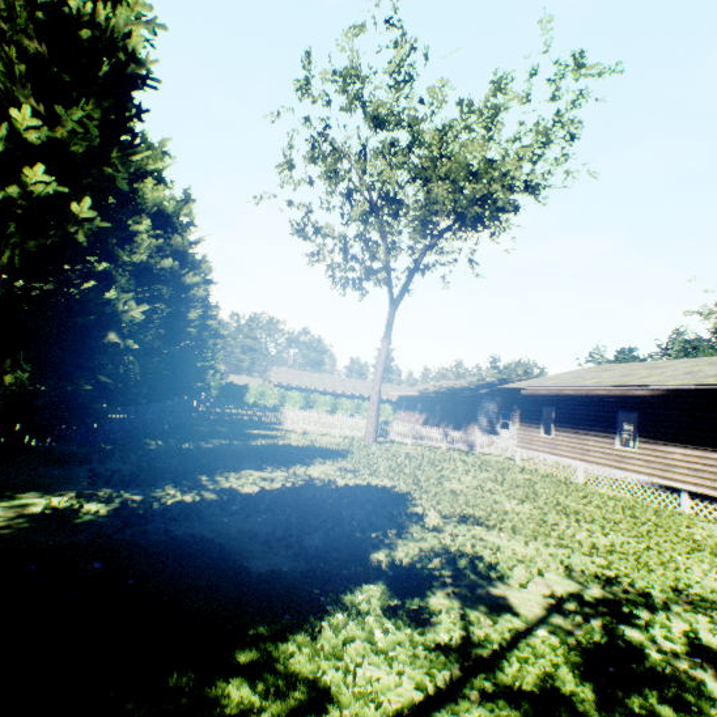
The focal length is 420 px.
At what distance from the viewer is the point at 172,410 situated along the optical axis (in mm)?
18203

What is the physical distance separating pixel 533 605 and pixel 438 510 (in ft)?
14.0

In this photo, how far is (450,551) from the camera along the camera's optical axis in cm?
706

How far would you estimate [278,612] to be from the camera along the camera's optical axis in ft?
13.5

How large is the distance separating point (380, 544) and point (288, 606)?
2702 millimetres

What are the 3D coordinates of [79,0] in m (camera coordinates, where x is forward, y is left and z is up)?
(7.22, 4.96, 6.35)

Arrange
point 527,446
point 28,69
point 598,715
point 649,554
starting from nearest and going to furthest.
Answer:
point 598,715
point 28,69
point 649,554
point 527,446

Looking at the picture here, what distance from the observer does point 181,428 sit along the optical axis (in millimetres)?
18460

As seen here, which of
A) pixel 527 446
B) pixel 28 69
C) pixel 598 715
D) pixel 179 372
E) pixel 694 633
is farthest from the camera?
pixel 527 446

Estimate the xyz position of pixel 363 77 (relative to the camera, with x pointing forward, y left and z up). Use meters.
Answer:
(18.71, -0.20, 12.70)

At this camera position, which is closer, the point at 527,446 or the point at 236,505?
the point at 236,505

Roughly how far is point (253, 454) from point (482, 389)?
23.5 metres

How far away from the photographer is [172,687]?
114 inches

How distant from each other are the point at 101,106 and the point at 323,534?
8.28m

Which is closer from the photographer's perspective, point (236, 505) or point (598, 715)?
point (598, 715)

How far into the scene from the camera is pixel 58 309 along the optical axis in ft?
25.0

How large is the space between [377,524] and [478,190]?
22.5 metres

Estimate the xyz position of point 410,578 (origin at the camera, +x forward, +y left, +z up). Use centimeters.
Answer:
(559, -68, -290)

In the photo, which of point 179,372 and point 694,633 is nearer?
point 694,633

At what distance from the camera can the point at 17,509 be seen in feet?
19.7

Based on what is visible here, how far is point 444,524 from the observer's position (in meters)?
8.59

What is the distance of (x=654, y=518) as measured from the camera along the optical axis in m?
12.7

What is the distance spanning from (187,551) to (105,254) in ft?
34.6
